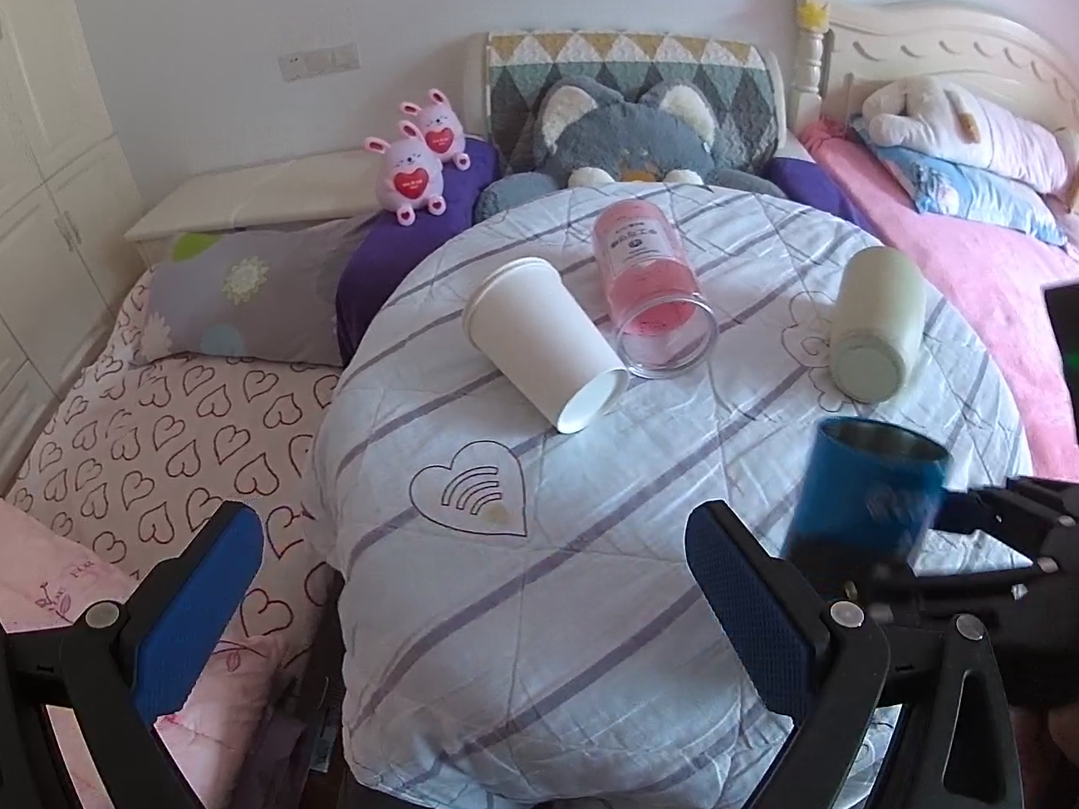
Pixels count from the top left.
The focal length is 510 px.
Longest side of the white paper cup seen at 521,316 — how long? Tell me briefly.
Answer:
close to 4.2 inches
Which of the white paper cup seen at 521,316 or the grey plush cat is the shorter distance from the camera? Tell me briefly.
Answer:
I'd say the white paper cup.
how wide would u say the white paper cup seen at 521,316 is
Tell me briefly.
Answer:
It's about 2.3 inches across.
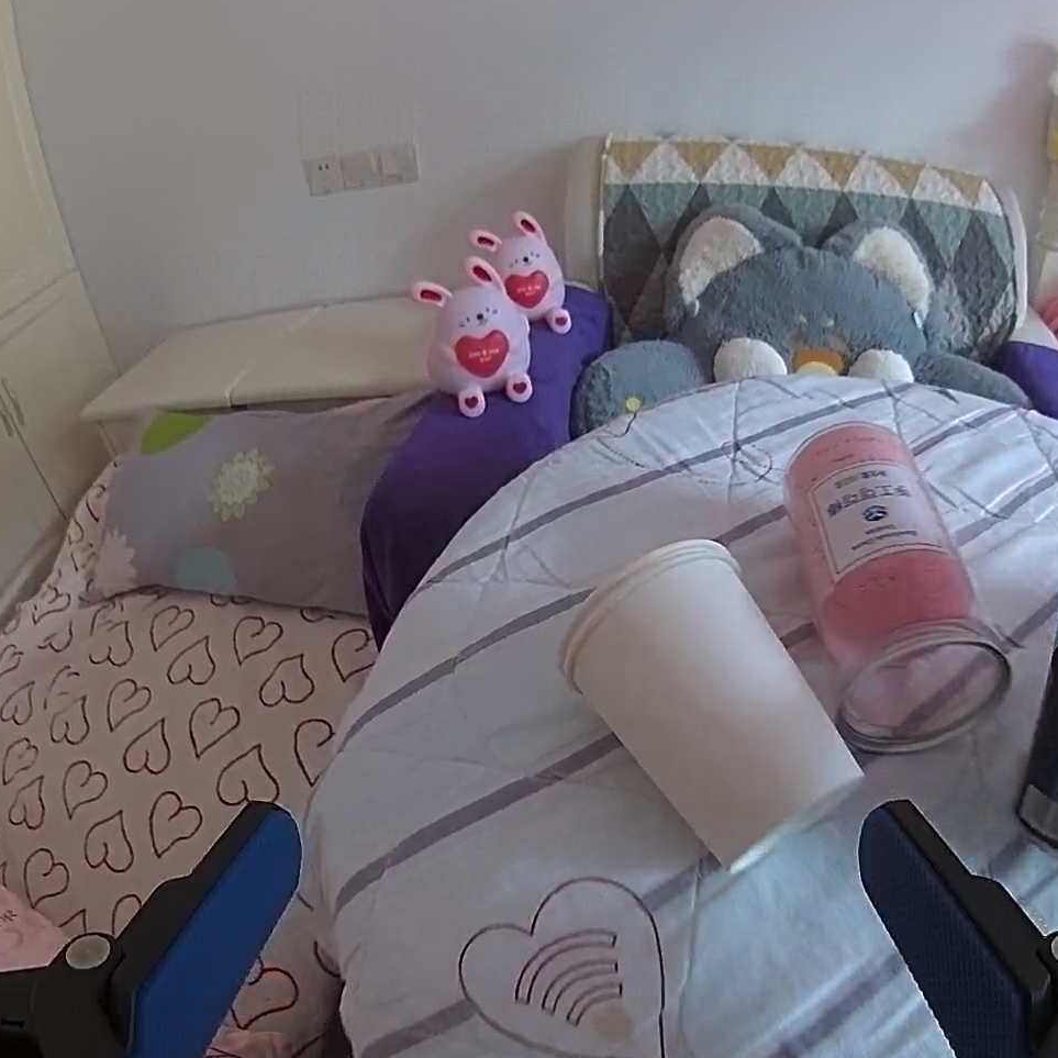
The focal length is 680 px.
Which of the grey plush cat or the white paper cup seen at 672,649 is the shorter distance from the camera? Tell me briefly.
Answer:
I'd say the white paper cup.
